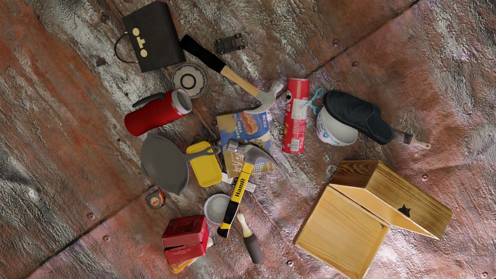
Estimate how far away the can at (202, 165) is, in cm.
111.1
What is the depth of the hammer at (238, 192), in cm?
110.7
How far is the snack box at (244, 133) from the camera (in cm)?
112.0
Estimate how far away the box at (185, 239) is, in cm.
113.9
